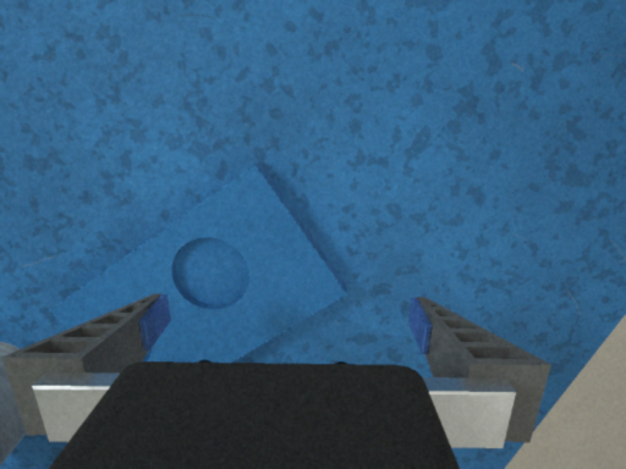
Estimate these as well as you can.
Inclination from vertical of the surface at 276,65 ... 90°
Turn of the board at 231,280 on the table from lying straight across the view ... 34°
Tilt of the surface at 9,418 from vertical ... 7°
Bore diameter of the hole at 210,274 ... 40 mm
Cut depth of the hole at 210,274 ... 5 mm
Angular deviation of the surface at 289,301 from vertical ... 90°
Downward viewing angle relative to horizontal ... 73°
